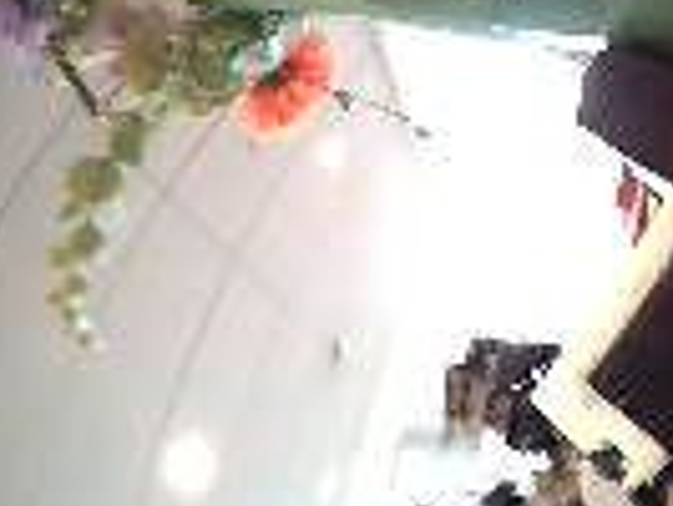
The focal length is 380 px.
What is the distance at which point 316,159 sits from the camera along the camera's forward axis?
9.149ft

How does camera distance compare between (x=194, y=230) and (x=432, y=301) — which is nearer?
(x=194, y=230)

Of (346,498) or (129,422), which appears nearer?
(129,422)

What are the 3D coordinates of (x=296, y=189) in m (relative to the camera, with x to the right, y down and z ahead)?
(-0.274, -0.423, 2.660)

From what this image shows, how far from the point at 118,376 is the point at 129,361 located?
3.41 inches

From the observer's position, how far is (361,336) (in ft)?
11.315

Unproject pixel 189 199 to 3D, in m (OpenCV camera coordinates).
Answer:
(-0.751, -0.289, 2.011)

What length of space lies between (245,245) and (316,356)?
1.086m

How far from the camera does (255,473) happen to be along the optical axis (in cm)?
239.2

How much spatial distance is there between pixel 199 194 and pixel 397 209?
2.162m

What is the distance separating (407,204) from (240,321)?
2240 millimetres

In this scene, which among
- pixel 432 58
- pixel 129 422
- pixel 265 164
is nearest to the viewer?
pixel 129 422

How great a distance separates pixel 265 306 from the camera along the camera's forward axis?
2496 mm

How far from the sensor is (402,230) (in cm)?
389.5

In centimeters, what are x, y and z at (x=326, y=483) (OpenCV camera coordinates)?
(-17.7, 202.2, 305.7)

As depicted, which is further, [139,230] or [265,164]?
[265,164]

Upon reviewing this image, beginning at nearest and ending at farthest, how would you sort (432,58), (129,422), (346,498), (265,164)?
(129,422)
(265,164)
(346,498)
(432,58)

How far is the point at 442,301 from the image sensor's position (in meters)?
4.337

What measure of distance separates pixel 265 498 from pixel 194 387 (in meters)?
1.116

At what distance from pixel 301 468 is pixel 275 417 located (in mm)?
599

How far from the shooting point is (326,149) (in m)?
2.871

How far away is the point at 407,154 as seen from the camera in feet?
12.647

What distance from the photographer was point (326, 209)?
9.605 feet
